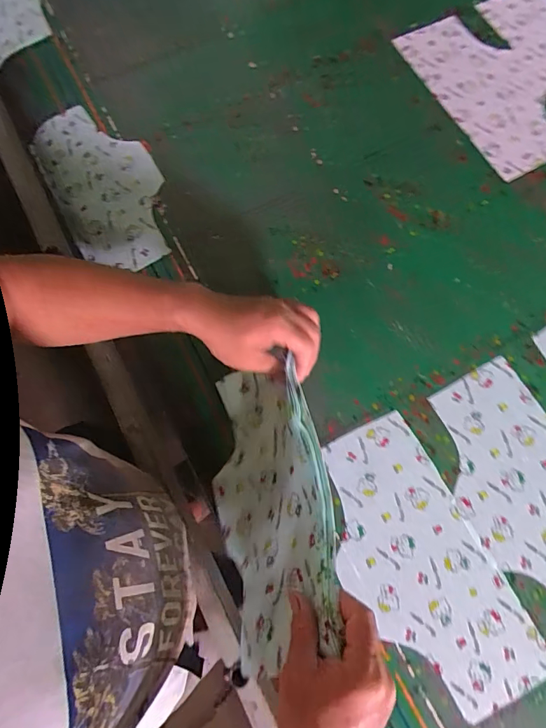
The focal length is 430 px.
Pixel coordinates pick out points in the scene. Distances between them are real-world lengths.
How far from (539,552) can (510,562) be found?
3.8 centimetres

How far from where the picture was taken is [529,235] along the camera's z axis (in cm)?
63.5

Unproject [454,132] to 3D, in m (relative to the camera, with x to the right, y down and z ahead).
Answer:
(0.298, -0.381, 0.713)

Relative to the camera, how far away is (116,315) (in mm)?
481

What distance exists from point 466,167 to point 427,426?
42.4 cm

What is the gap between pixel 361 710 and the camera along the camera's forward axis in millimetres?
311

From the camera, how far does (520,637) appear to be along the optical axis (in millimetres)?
490

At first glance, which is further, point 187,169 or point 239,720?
point 239,720

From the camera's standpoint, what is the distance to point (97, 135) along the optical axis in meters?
0.740

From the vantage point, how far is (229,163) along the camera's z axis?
2.327 feet

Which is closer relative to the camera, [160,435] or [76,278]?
[76,278]

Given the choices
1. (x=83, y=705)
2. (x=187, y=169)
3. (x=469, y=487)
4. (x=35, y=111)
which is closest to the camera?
(x=83, y=705)

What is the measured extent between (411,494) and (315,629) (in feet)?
0.757

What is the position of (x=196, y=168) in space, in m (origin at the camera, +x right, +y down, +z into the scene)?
(-0.128, -0.326, 0.721)

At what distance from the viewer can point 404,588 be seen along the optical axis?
0.508 m

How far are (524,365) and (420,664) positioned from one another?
0.389m

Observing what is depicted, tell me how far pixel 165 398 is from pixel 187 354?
69 millimetres

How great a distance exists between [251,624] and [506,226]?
0.627 meters

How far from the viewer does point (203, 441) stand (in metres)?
0.576

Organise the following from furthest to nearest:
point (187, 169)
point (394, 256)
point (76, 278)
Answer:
1. point (187, 169)
2. point (394, 256)
3. point (76, 278)

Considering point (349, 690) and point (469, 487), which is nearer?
point (349, 690)

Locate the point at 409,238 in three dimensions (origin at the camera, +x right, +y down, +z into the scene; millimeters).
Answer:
(203, -187, 642)

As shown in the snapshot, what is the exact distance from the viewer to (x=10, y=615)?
0.261m
